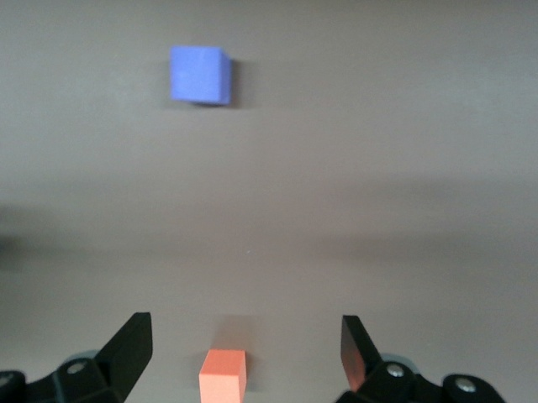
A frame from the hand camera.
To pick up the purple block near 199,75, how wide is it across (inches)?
Approx. 3.1 inches.
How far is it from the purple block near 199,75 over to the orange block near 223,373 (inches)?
Approx. 16.8 inches.
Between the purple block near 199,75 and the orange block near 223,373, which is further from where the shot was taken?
The orange block.
